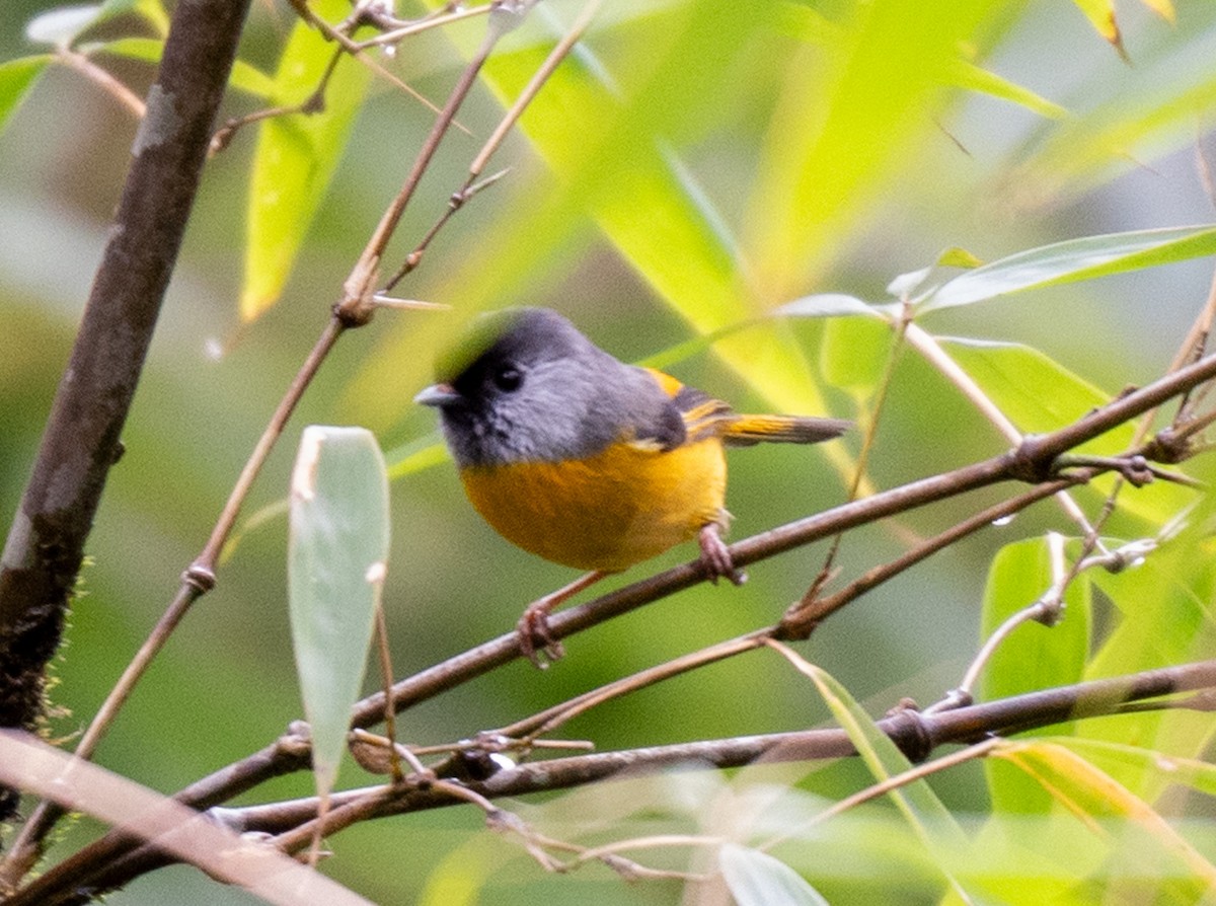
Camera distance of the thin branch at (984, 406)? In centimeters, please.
36.3 centimeters.
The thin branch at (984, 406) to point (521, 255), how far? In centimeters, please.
15.6 centimeters.
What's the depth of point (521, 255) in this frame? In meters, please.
0.229 meters.
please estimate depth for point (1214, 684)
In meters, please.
0.317 meters.
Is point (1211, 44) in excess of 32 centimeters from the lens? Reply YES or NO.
NO.
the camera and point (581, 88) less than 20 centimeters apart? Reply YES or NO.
NO.
